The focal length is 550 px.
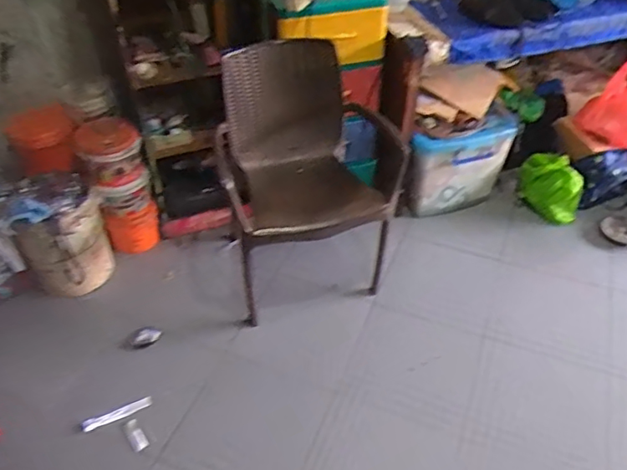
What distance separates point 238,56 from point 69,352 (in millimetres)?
1066

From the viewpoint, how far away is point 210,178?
2.054m

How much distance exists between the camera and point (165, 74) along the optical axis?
1.840 m

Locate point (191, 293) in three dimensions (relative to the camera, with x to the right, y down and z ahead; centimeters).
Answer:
(-44.3, 21.3, 199.9)

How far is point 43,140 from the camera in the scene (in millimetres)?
1825

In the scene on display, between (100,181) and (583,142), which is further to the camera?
(583,142)

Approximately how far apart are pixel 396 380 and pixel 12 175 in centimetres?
144.0

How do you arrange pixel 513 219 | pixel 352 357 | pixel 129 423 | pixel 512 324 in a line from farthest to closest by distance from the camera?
pixel 513 219, pixel 512 324, pixel 352 357, pixel 129 423

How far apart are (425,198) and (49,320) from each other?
1463 mm

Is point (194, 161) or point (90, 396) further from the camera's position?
point (194, 161)

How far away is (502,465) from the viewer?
1568 mm

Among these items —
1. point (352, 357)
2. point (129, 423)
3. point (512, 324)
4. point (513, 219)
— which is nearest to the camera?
point (129, 423)

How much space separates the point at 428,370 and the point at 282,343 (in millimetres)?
487

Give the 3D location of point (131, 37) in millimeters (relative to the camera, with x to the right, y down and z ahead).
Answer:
(-627, -682, 1903)

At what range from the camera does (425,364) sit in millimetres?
1788

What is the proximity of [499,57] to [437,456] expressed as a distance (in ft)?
4.598

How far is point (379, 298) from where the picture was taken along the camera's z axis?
200.4cm

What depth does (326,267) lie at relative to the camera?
201.6 centimetres

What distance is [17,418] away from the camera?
5.074 feet

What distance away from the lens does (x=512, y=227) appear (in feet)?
7.553

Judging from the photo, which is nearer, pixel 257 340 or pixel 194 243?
pixel 257 340

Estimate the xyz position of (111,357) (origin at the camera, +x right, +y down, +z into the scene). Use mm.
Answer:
(-648, 393, 1772)

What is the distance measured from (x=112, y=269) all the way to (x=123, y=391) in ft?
1.639
